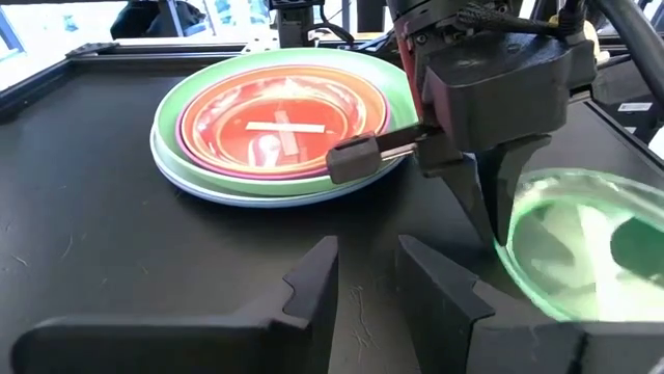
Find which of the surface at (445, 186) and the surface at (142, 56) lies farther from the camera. surface at (142, 56)
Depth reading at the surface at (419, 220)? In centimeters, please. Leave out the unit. 27.1
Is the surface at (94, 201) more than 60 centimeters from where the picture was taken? No.
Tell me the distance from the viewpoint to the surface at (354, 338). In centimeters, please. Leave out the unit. 20.2
